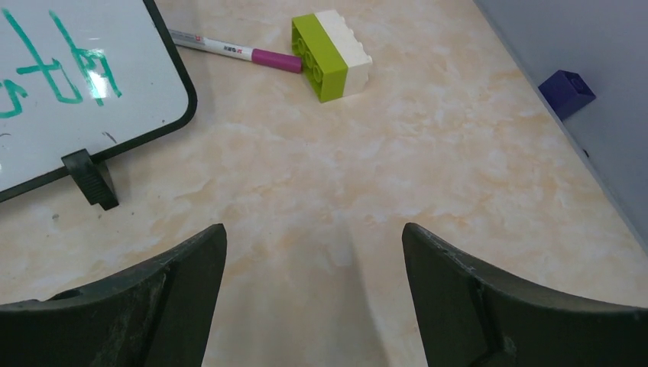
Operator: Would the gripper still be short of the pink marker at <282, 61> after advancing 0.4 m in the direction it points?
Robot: no
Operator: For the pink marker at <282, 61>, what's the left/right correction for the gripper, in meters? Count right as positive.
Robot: -0.030
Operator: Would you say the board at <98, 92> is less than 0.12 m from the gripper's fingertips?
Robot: no
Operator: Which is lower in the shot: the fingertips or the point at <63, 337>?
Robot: the point at <63, 337>
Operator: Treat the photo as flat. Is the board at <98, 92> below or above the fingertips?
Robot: above
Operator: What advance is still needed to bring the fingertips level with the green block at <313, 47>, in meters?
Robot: 0.161
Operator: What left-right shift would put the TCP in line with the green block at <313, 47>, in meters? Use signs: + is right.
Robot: -0.004
